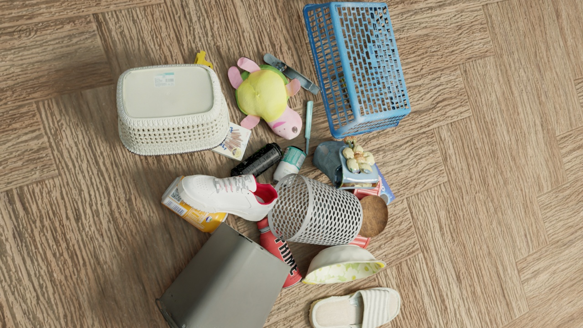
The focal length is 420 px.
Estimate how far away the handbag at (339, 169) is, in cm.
104.7
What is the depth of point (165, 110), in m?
0.842
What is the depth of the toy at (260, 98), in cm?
103.7
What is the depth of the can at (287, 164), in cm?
106.7
